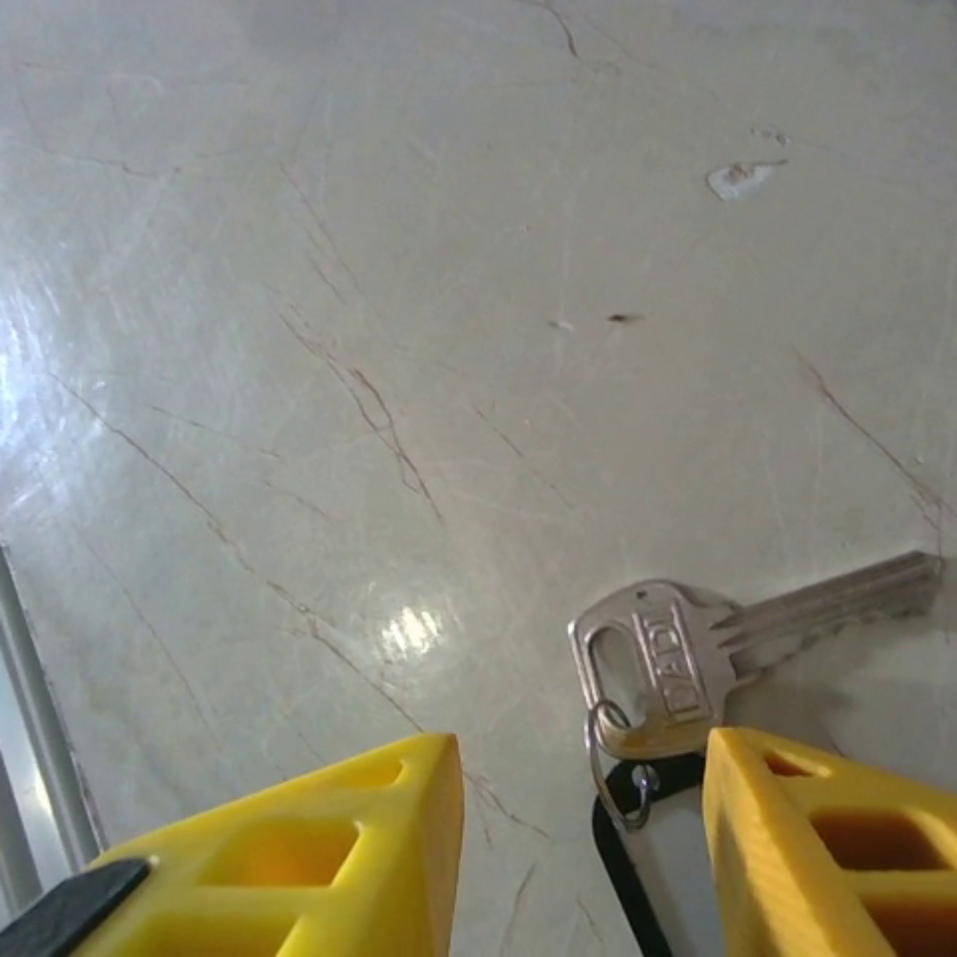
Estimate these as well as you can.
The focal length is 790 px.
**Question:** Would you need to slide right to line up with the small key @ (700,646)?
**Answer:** yep

